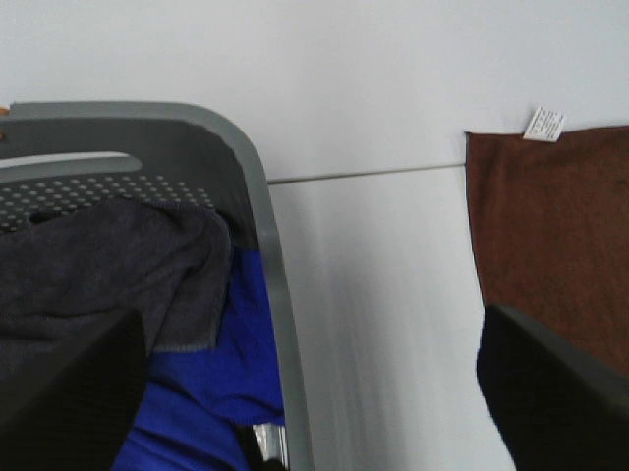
> To grab the blue cloth near 216,363, do I steer left or right?
[1] left
[2] right
1
> Should the hand be moved left or right to match up with the dark grey cloth near 98,265?
[1] left
[2] right
1
> how far till the fingertips are even with the blue cloth near 216,363
[1] 32.0 centimeters
[2] 115.8 centimeters
[3] 16.8 centimeters
[4] 60.9 centimeters
3
> Tell me the distance between the camera and the dark grey cloth near 98,265.
[1] 16.2 centimeters
[2] 33.0 centimeters
[3] 67.0 centimeters
[4] 136.4 centimeters
2
> How far do you have to raise or lower the gripper, in its own frame, to point straight at the blue cloth near 216,363?
[1] down: 13.7 centimeters
[2] up: 13.7 centimeters
1
